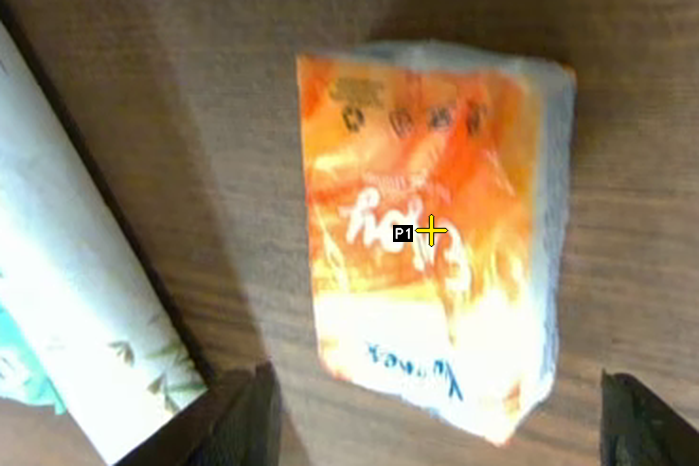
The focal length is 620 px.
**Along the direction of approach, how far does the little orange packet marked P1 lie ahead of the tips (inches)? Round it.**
about 1in

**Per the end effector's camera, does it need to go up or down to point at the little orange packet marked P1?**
up

